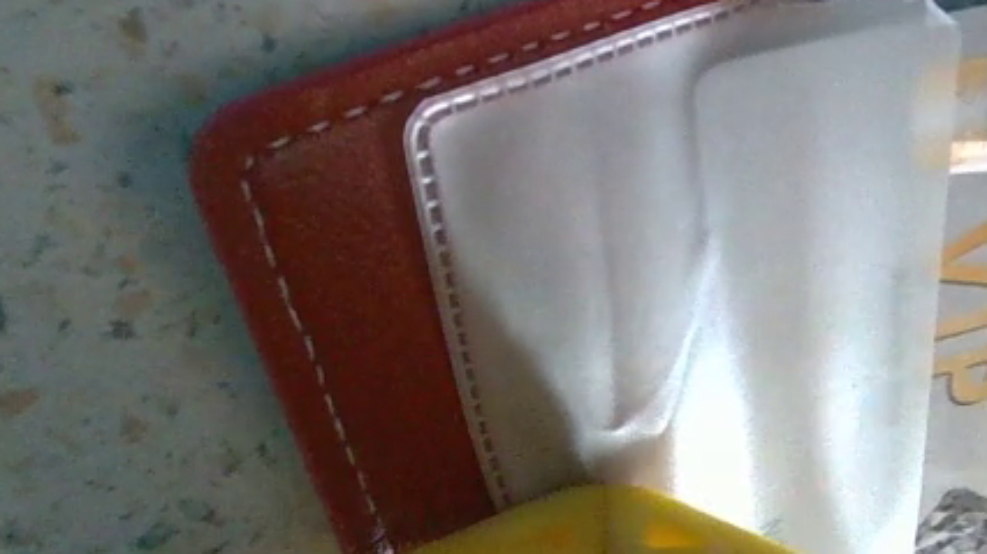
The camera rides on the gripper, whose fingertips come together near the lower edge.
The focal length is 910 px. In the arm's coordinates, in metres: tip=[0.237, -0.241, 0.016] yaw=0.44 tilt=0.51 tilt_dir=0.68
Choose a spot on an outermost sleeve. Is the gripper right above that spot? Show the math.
Outermost sleeve: pixel (571, 253)
Spot straight below the gripper: (570, 494)
Error right in the image ~ -0.002 m
Error up in the image ~ 0.032 m
Image right, in the arm's axes = (cos(yaw), sin(yaw)) = (cos(0.44), sin(0.44)) = (0.905, 0.426)
Image up, in the arm's axes = (-sin(yaw), cos(yaw)) = (-0.426, 0.905)
Move = error right * image right + error up * image up = -0.002 * (0.905, 0.426) + 0.032 * (-0.426, 0.905) = (-0.015, 0.028) m
New position = tip + move = (0.237, -0.241) + (-0.015, 0.028) = (0.222, -0.213) m
Length of the move = sqrt((-0.015)**2 + 0.028**2) = 0.032 m
Lined up (within 0.02 m)? 0.032 >= 0.02, so no
